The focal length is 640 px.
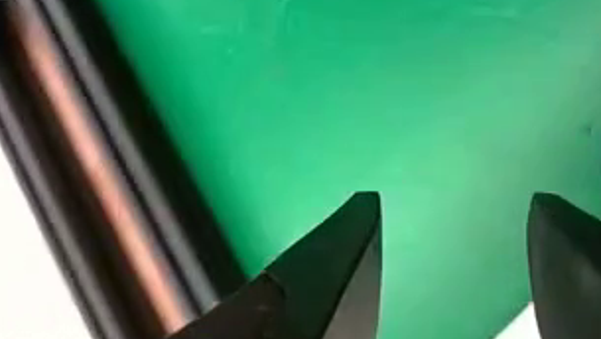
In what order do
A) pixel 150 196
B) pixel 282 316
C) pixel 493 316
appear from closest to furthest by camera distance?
pixel 282 316
pixel 493 316
pixel 150 196

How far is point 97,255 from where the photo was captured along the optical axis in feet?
0.915

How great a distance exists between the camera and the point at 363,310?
87mm

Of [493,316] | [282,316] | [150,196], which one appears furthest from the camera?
[150,196]

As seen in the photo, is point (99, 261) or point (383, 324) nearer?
point (383, 324)

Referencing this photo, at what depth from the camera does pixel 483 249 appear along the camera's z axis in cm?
17.8

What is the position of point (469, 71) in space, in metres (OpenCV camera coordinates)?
(0.048, -0.027, 0.173)

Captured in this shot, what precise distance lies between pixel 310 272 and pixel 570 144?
0.362 feet

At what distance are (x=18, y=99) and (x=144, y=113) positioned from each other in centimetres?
7.6

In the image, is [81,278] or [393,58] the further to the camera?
[81,278]

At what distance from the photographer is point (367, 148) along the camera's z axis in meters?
0.197

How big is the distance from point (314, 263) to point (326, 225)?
13 mm

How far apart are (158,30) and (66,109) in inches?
2.46

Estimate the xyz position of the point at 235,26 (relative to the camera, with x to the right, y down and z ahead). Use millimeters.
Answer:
(-22, -50, 224)

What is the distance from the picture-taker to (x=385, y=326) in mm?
198

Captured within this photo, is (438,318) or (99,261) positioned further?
(99,261)

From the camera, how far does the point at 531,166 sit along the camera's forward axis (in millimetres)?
167

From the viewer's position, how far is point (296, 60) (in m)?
0.210

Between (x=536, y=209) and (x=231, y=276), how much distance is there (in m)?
0.156

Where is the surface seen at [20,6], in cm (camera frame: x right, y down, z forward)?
(-11.8, -7.0, 28.1)

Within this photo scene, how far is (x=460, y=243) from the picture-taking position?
0.596ft

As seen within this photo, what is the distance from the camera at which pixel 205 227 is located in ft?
0.787
